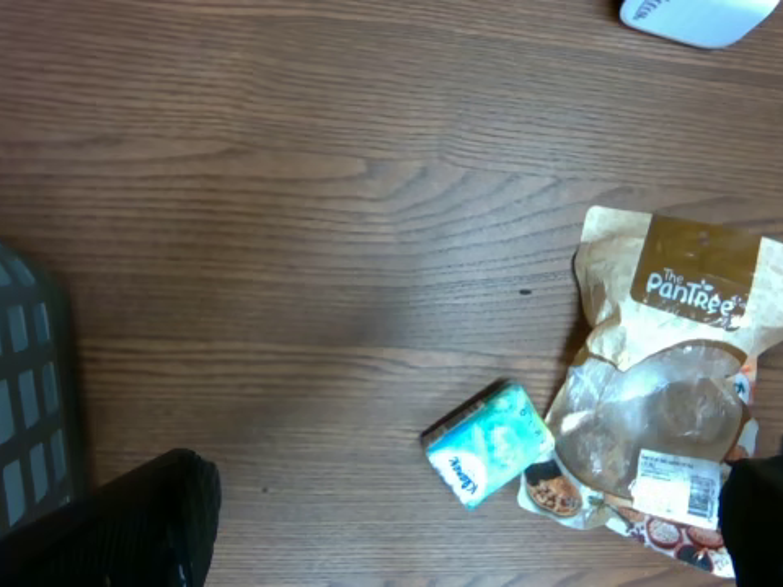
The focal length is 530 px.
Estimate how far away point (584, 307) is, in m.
0.368
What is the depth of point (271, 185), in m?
0.336
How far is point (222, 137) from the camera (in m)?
0.329
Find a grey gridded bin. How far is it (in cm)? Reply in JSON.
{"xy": [10, 423], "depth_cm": 23.3}
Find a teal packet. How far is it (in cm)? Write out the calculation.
Position in the image: (491, 437)
Opposite edges: (441, 475), (534, 409)
Size in pixels = sqrt((534 - 441)**2 + (475 - 409)**2) = 114 px
Physical size ~ 7.3 cm
Distance = focal length * physical size / size in pixels = 530 * 7.3 / 114 = 33.9 cm
